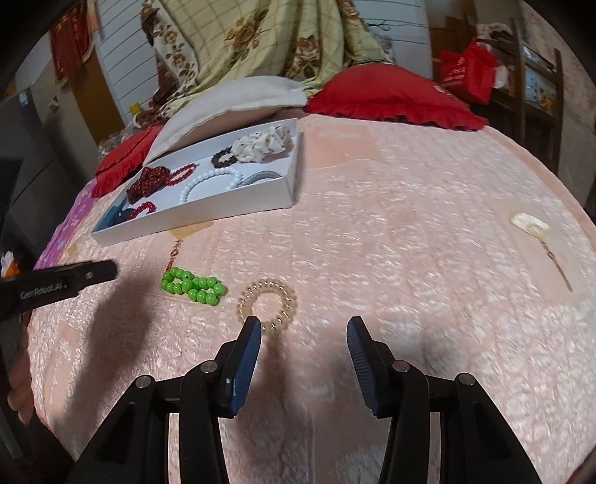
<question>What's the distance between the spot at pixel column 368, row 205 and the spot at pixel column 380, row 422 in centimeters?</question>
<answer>17.5</answer>
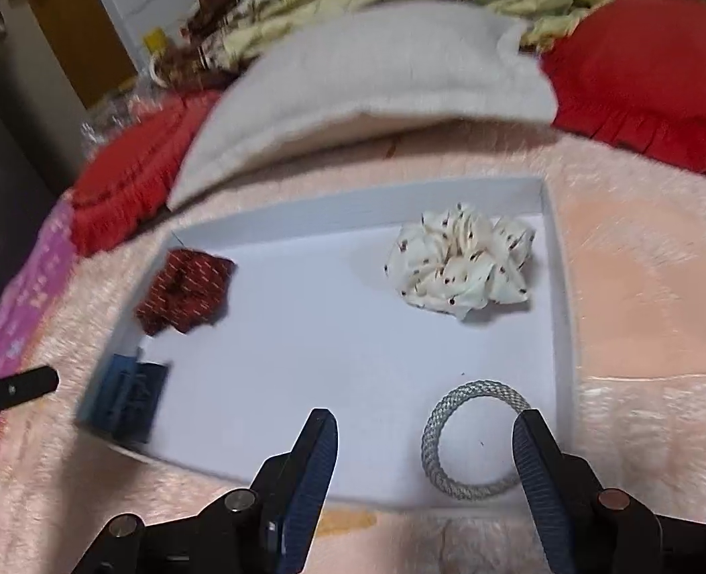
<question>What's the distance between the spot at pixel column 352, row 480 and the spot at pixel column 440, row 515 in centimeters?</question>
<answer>4.8</answer>
